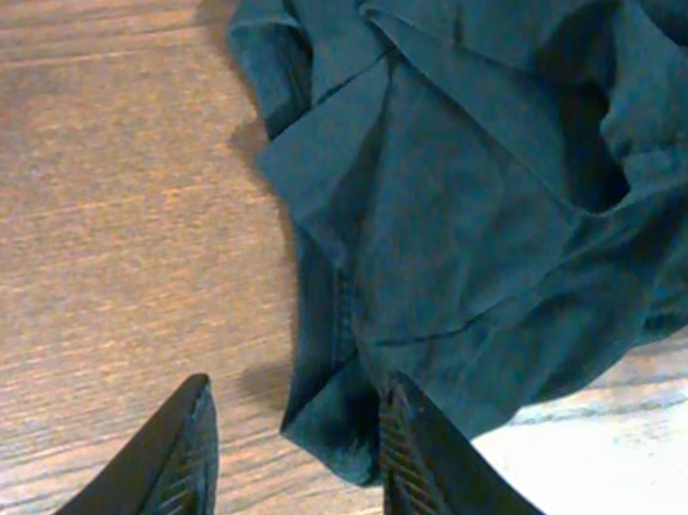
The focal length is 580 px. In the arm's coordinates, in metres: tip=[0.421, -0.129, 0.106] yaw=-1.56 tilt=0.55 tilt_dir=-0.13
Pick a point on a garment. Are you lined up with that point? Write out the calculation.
Garment: at (561, 96)
Going straight down, the gripper lands at: (272, 321)
Offset right in the picture ≈ 0.105 m
Offset up in the picture ≈ 0.084 m
Picture right, in the arm's axes = (cos(yaw), sin(yaw)) = (cos(-1.56), sin(-1.56)) = (0.011, -1.000)
Picture up, in the arm's axes = (-sin(yaw), cos(yaw)) = (1.000, 0.011)
Move = offset right × picture right + offset up × picture up = 0.105 × (0.011, -1.000) + 0.084 × (1.000, 0.011) = (0.085, -0.104) m
Target = tip + move = (0.421, -0.129) + (0.085, -0.104) = (0.506, -0.233) m
Distance to move = √(0.085² + (-0.104)²) = 0.134 m
Lined up (within 0.02 m)? 0.134 ≥ 0.02, so no
